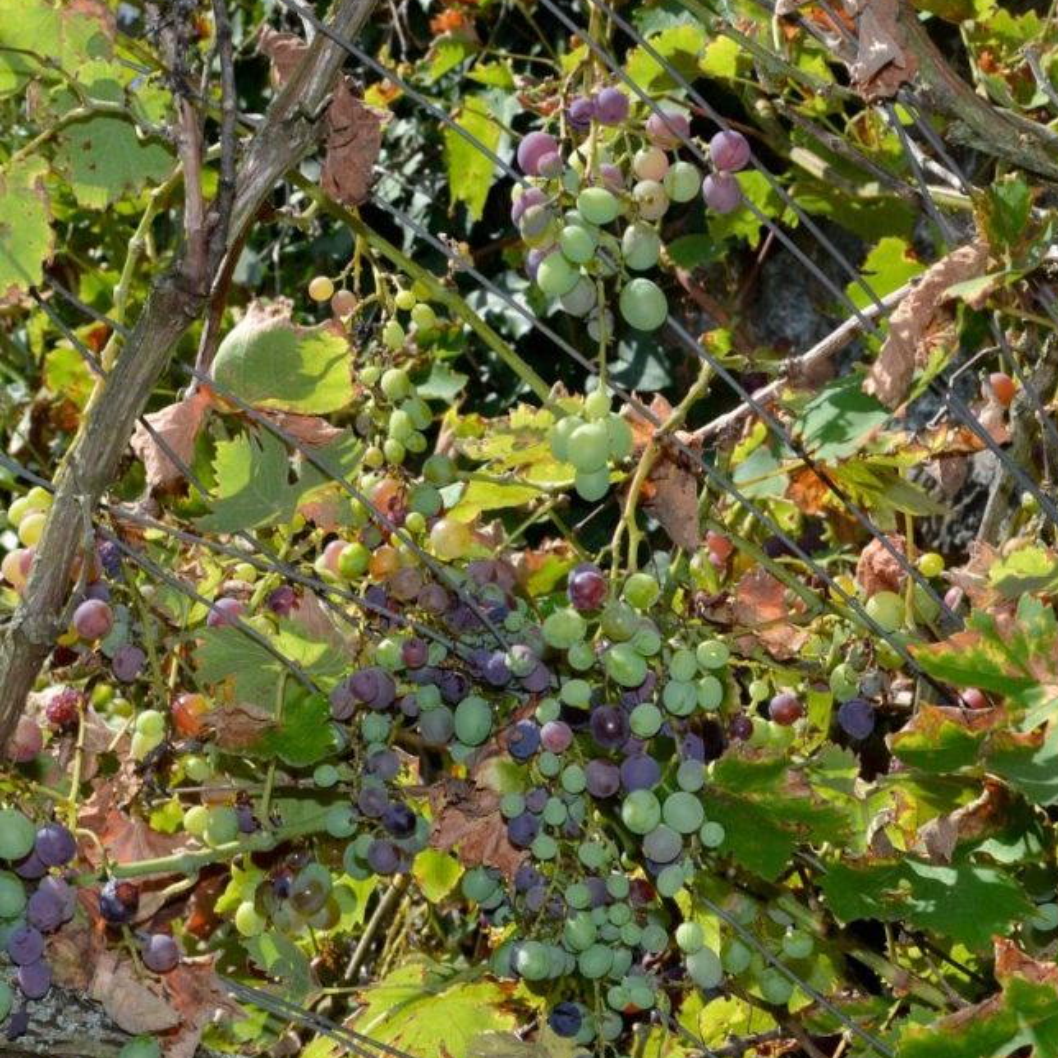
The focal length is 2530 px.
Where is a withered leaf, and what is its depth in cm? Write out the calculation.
Position in the image: (919, 322)
Edge pixels: (874, 396), (968, 243)
Apparent span = √((968 - 874)² + (396 - 243)²) = 180 px
Real span ≈ 7.2 cm
Distance = focal length × real span / apparent span = 2530 × 7.2 / 180 = 101.2 cm
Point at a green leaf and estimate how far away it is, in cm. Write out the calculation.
Position in the image: (929, 896)
Edge pixels: (820, 884), (1032, 909)
Apparent span = √((1032 - 820)² + (909 - 884)²) = 213 px
Real span ≈ 9.0 cm
Distance = focal length × real span / apparent span = 2530 × 9.0 / 213 = 106.9 cm
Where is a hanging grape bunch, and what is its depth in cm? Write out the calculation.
Position in the image: (611, 202)
Edge pixels: (559, 304), (671, 107)
Apparent span = √((671 - 559)² + (304 - 107)²) = 227 px
Real span ≈ 9.3 cm
Distance = focal length × real span / apparent span = 2530 × 9.3 / 227 = 103.7 cm
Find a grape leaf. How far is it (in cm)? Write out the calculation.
Position in the image: (283, 363)
Edge pixels: (219, 347), (350, 380)
Apparent span = √((350 - 219)² + (380 - 347)²) = 135 px
Real span ≈ 5.8 cm
Distance = focal length × real span / apparent span = 2530 × 5.8 / 135 = 108.7 cm
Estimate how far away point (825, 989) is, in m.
1.166
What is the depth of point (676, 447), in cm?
107.9
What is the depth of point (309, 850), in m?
1.151
